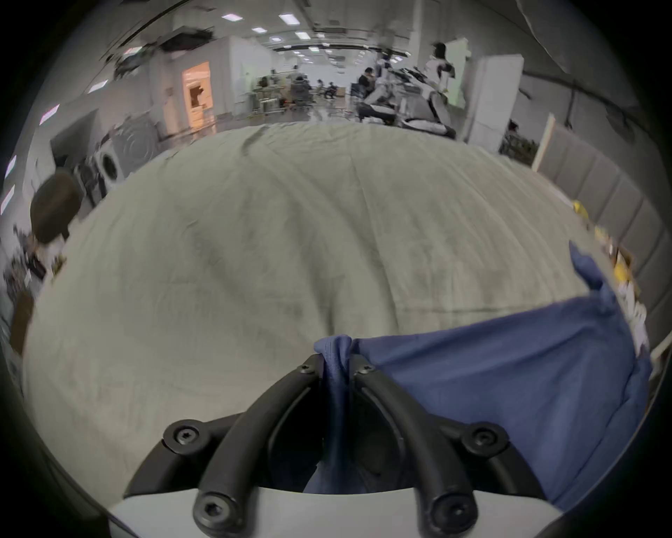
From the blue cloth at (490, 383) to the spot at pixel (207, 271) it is twenty-two centimetres.
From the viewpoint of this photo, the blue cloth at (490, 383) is nine centimetres away.
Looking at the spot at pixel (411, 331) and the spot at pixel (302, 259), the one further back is the spot at pixel (302, 259).
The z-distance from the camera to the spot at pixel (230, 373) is ten centimetres.
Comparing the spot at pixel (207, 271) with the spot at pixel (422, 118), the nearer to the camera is the spot at pixel (207, 271).
